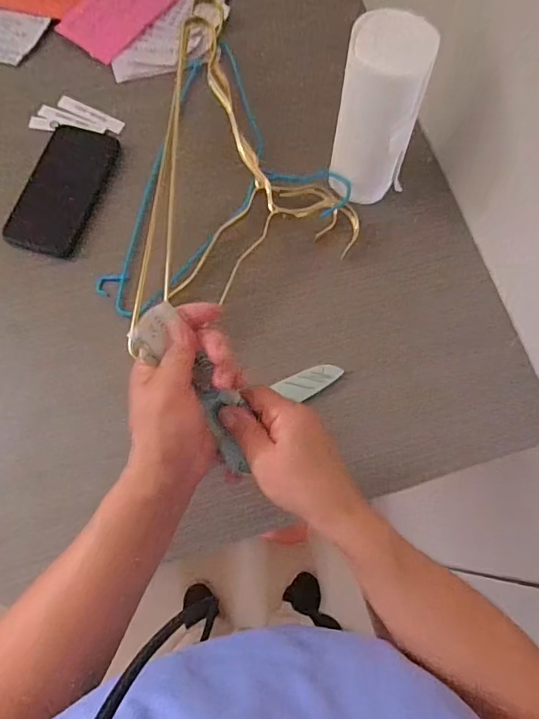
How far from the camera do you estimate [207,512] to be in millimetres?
1254

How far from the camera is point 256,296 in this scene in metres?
0.487

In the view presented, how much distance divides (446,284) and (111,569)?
41.1cm

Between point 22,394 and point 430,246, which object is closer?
point 22,394

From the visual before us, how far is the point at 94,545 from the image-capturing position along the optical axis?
309mm

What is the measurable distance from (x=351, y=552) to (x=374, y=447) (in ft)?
0.499

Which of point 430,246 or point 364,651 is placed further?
point 430,246

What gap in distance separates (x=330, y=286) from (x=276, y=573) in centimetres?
95.8

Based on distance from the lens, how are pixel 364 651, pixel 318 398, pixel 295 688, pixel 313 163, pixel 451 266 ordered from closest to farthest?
pixel 295 688, pixel 364 651, pixel 318 398, pixel 451 266, pixel 313 163

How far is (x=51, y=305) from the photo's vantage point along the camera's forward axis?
49.9cm

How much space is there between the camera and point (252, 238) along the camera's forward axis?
49.6 centimetres

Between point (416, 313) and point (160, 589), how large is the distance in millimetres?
1020

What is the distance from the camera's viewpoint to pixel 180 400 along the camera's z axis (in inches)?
12.47

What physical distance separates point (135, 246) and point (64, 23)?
32.0cm

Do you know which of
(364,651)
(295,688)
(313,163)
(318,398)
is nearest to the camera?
(295,688)

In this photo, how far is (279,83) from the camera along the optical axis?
63.6 cm

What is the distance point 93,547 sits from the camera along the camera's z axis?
1.012 feet

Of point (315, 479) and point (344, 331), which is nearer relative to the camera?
point (315, 479)

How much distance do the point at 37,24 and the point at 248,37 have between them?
0.259m

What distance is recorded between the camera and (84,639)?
0.291 m

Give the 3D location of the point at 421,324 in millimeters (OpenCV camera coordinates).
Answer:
(158, -36, 490)

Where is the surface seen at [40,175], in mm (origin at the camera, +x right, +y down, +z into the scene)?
(-249, -199, 539)

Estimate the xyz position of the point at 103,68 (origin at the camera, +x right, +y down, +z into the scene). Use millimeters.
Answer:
(-197, -345, 596)
